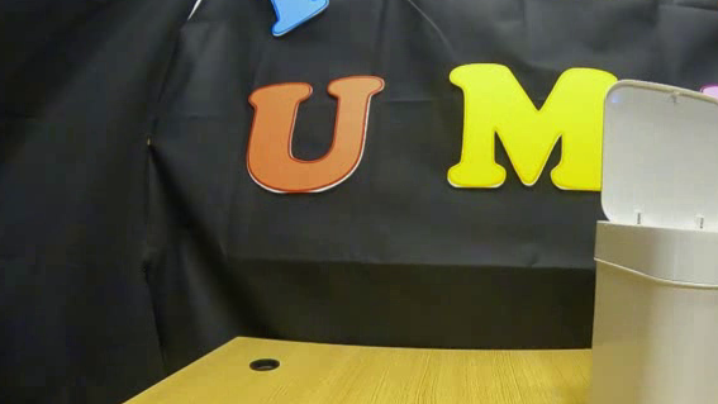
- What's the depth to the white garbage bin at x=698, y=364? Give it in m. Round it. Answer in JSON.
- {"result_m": 0.18}
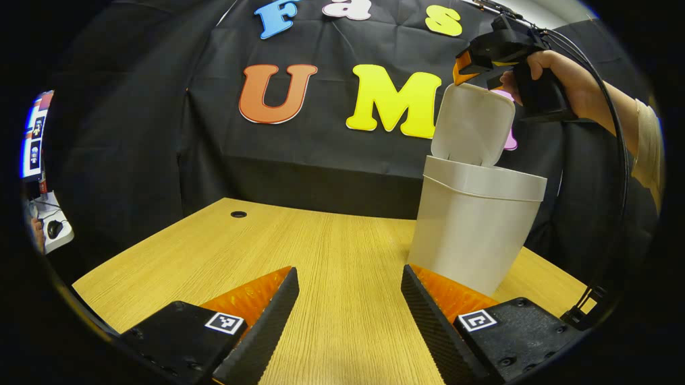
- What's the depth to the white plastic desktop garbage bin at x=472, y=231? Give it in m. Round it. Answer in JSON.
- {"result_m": 0.26}
